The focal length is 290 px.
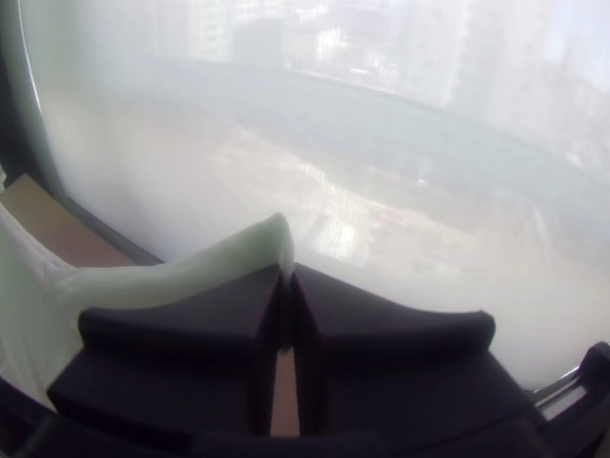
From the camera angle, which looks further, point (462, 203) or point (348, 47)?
point (462, 203)

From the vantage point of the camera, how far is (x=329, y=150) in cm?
39.4

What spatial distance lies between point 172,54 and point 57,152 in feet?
2.870

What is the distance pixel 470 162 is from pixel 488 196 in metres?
0.056

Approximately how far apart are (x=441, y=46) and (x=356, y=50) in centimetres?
10.0

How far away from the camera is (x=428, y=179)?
0.355 m

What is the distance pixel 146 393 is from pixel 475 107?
1.171 ft

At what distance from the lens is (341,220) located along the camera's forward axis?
0.467m

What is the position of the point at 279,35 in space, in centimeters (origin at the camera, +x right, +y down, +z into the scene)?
(-3.0, -23.9, 30.2)

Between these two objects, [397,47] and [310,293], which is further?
[397,47]

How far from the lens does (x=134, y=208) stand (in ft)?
2.481

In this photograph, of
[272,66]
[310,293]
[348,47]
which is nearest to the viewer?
[310,293]

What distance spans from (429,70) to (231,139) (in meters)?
0.322

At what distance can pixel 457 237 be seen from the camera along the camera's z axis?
38.7 cm

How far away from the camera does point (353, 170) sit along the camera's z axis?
0.398 meters

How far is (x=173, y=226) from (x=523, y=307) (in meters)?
0.815

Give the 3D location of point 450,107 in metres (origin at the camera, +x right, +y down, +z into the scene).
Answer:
(0.169, -0.133, 0.282)

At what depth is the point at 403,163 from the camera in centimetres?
35.7

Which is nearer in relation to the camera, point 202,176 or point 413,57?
point 413,57

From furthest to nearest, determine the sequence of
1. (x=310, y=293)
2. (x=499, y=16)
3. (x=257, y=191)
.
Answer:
(x=257, y=191) → (x=499, y=16) → (x=310, y=293)

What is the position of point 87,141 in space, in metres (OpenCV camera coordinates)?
(-0.641, -0.240, 0.654)

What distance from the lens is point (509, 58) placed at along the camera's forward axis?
0.703 feet

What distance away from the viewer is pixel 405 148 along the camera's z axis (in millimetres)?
342
